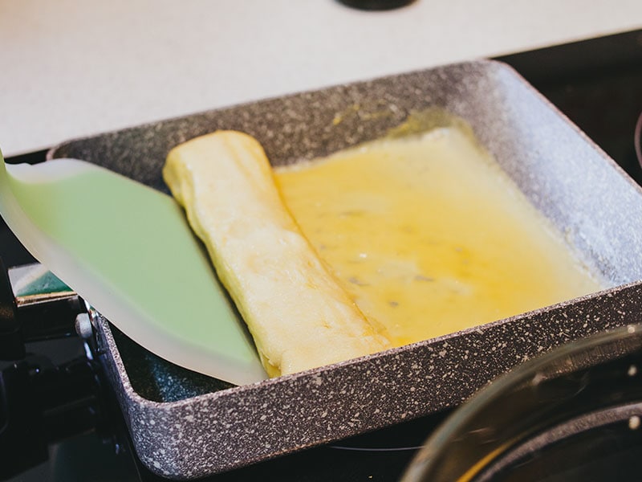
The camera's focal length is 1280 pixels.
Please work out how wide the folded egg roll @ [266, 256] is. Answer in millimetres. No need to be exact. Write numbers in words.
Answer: Thirty-nine millimetres
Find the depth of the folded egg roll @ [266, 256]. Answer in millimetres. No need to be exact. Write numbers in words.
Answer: Five hundred thirty-eight millimetres
